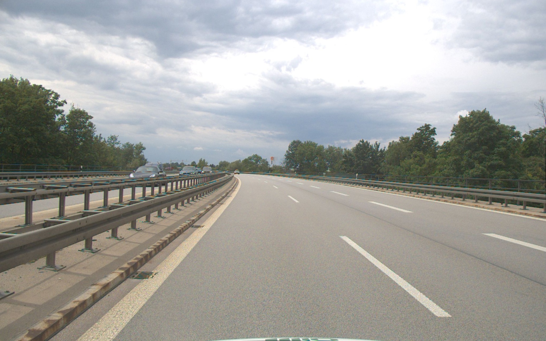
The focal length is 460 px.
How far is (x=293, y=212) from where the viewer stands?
1631 centimetres

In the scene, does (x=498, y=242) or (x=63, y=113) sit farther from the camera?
(x=63, y=113)

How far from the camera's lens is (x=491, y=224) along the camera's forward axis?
12.9 metres

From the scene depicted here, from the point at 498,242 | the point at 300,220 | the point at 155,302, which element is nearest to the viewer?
the point at 155,302

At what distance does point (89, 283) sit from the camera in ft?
18.0

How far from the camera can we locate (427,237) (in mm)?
10525

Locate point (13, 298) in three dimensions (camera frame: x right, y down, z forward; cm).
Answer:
(-265, 126, 461)

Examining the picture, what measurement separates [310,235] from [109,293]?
5853 millimetres

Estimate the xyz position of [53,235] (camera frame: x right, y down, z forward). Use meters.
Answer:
(-2.60, 0.75, 5.34)

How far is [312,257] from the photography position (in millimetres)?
7825

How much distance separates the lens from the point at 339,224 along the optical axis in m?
12.6

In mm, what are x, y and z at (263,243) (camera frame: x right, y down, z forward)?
(-287, 1471, 9329)

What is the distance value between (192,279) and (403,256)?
3.79m

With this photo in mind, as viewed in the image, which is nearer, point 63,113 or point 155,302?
point 155,302

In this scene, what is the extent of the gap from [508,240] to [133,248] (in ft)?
25.3

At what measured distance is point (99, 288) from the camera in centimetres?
538

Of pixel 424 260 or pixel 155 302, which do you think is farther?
pixel 424 260

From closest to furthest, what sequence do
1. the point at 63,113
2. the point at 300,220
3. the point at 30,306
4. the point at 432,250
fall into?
the point at 30,306
the point at 432,250
the point at 300,220
the point at 63,113

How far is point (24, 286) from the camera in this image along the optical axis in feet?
16.7

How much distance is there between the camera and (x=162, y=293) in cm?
560

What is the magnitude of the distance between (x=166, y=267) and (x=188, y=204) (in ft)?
33.2

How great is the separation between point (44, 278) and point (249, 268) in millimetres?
2812

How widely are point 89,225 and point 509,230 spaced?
990cm
